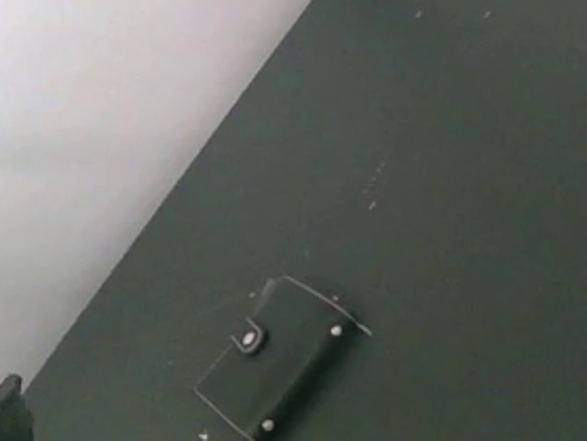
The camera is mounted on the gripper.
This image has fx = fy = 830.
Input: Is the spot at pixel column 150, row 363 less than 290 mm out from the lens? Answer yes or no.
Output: No.
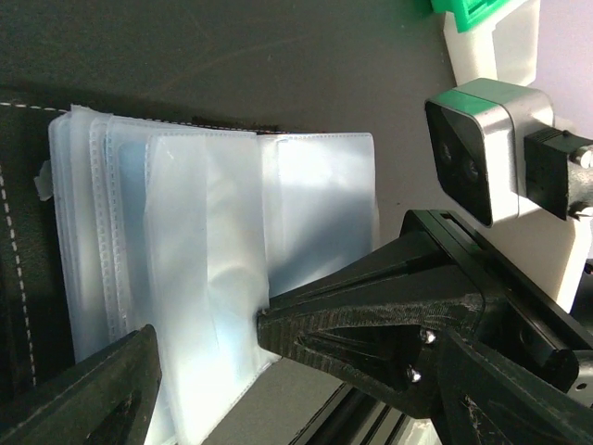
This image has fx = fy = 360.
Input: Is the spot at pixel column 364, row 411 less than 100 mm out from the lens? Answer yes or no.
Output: No.
